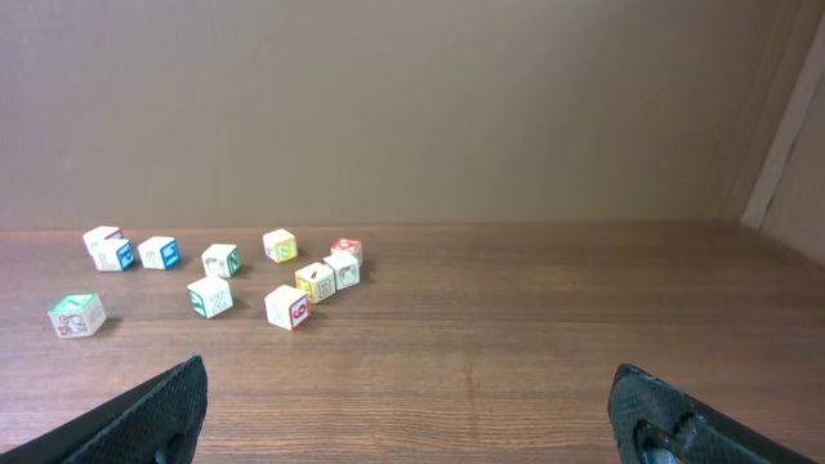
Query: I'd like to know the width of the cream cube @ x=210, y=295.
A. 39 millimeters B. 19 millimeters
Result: A. 39 millimeters
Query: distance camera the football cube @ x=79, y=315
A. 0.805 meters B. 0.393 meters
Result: B. 0.393 meters
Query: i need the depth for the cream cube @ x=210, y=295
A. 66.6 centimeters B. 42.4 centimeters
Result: B. 42.4 centimeters
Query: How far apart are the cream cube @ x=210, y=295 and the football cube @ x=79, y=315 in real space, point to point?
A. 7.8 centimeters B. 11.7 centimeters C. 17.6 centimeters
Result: B. 11.7 centimeters
